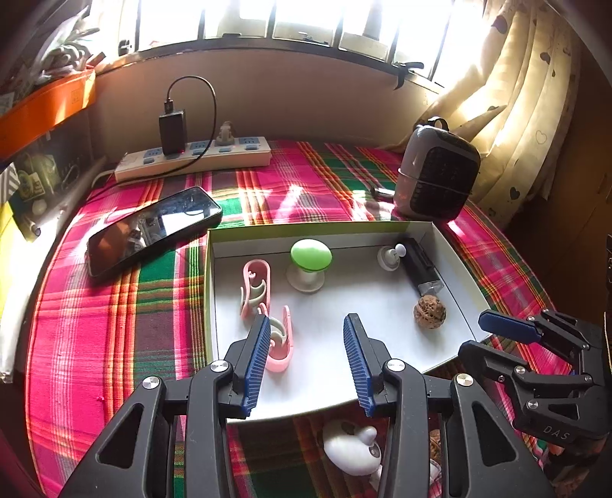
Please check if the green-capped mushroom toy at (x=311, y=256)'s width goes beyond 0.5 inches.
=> yes
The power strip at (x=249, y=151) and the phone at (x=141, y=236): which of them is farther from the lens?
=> power strip
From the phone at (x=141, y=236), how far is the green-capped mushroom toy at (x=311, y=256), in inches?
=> 6.9
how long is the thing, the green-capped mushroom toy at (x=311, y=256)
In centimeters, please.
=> 4.5
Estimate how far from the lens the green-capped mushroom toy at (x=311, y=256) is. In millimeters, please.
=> 185
